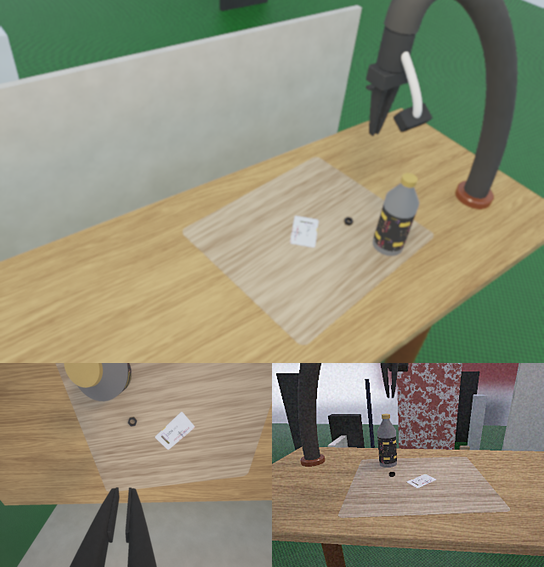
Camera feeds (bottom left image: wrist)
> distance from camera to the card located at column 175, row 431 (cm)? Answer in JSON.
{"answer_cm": 33.9}
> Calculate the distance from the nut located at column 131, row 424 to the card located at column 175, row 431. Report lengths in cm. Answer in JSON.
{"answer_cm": 11.0}
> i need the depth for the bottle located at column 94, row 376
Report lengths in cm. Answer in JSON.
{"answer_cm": 12.0}
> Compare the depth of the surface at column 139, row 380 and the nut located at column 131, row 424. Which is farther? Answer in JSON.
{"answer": "nut located at column 131, row 424"}
